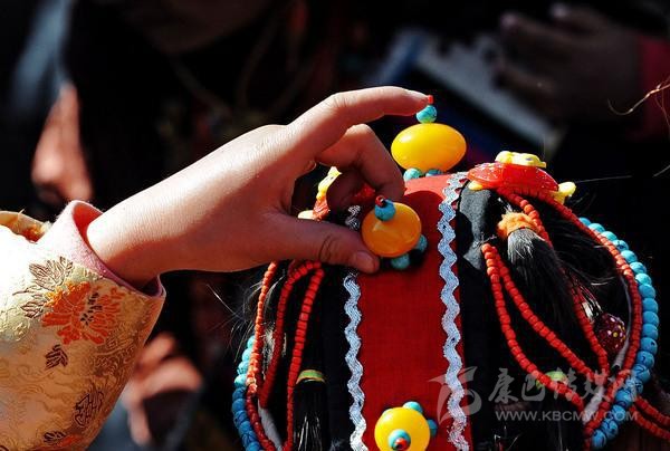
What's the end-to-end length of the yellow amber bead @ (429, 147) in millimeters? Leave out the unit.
34
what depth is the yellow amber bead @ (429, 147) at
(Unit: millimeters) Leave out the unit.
789
